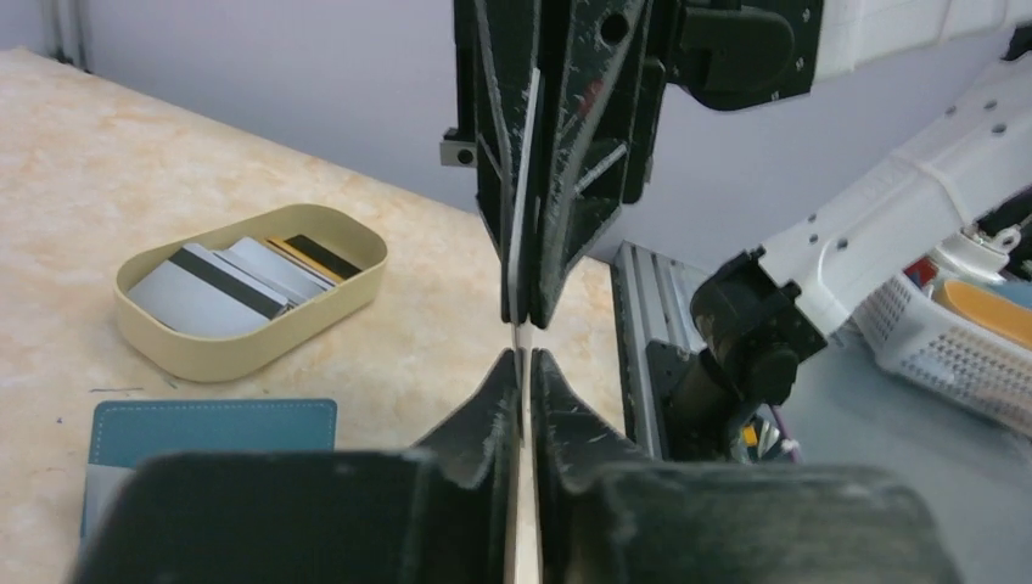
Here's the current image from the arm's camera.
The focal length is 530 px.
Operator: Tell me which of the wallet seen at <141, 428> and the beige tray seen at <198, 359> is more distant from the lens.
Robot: The beige tray.
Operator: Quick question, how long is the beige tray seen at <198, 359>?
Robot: 0.190 metres.
